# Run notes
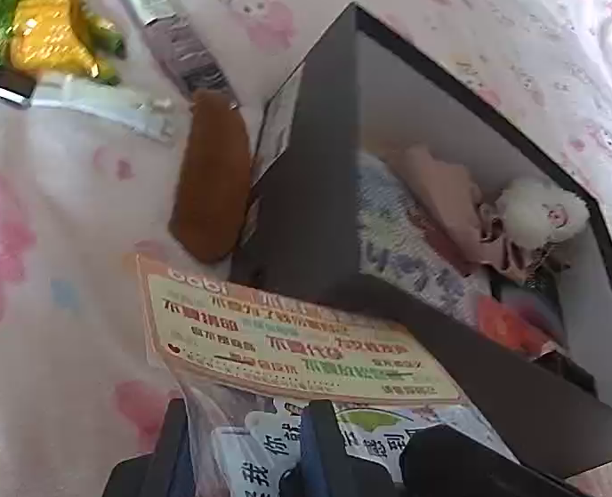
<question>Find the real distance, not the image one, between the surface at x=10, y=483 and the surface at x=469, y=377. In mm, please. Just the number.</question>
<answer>197</answer>
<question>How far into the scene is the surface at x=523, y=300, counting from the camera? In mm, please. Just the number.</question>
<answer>402</answer>
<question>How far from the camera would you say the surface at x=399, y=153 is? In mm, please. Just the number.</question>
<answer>370</answer>
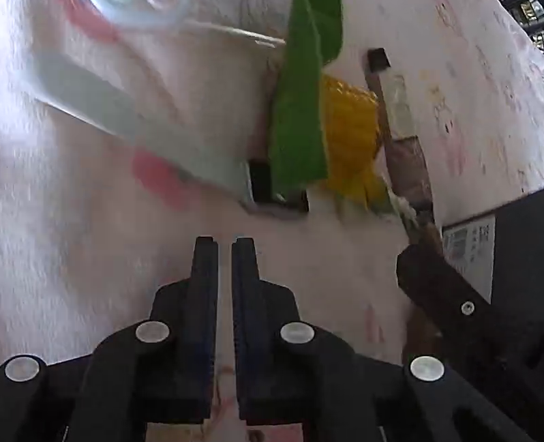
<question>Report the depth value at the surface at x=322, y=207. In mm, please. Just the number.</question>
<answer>189</answer>
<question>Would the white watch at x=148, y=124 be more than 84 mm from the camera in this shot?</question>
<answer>Yes.</answer>
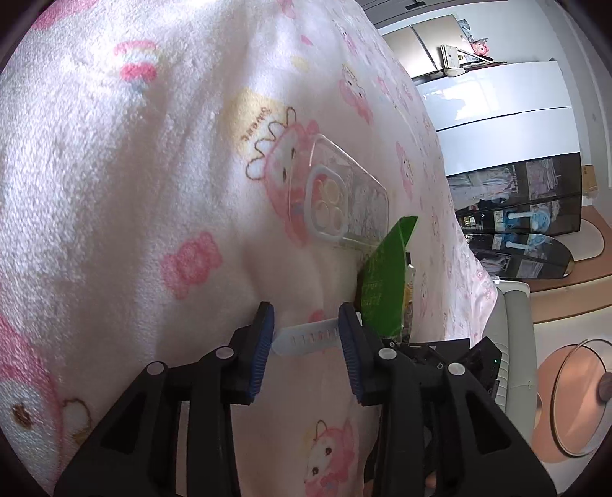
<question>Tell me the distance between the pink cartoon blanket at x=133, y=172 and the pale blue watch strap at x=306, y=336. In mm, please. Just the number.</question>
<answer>98</answer>
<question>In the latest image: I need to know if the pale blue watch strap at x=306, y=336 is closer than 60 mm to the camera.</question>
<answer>No.</answer>
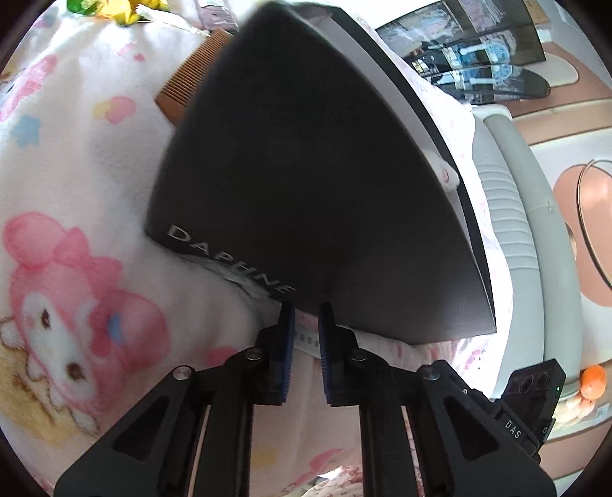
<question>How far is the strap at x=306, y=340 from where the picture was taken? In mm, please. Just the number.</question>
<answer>145</answer>
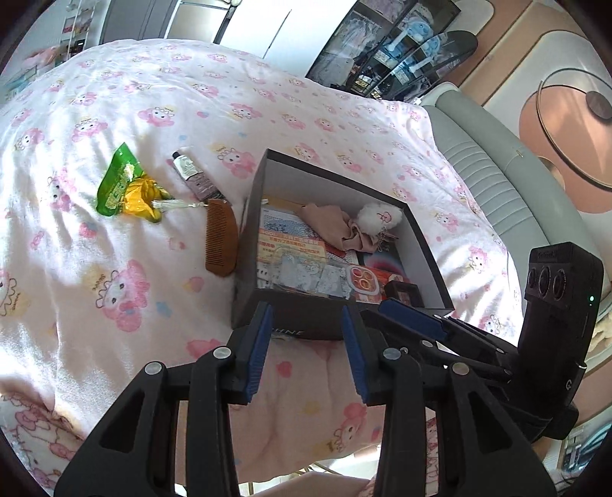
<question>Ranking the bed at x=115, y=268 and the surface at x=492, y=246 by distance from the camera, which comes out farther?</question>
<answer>surface at x=492, y=246</answer>
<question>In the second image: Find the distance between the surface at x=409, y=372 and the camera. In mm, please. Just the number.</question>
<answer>71</answer>
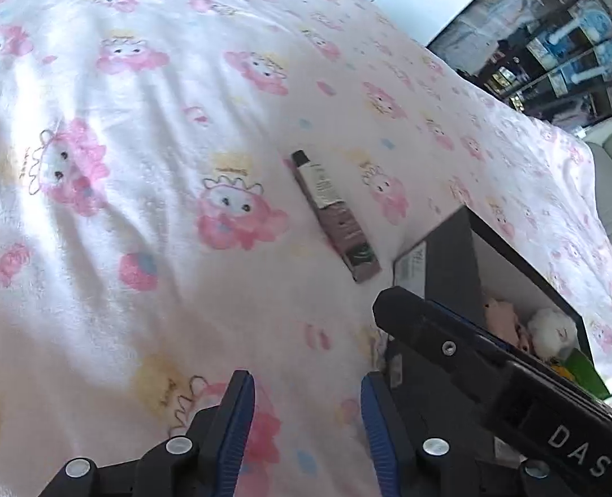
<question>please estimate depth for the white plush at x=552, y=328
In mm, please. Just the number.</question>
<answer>342</answer>
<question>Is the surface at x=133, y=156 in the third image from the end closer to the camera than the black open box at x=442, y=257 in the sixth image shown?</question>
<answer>Yes.</answer>
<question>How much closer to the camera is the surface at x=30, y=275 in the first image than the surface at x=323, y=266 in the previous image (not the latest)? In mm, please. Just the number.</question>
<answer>97</answer>
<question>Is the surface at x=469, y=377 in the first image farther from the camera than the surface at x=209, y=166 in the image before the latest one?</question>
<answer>No.</answer>
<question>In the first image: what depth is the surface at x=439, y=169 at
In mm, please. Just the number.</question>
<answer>391</answer>
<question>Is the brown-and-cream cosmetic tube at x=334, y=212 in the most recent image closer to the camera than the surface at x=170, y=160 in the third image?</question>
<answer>No.</answer>
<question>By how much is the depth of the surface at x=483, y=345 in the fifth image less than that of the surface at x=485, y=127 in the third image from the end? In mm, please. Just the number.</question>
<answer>800</answer>
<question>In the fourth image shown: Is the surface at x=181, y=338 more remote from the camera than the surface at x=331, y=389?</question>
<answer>Yes.</answer>
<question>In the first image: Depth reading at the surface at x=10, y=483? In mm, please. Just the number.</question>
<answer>155</answer>
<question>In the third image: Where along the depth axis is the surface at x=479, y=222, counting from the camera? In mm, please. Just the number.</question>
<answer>1669</answer>
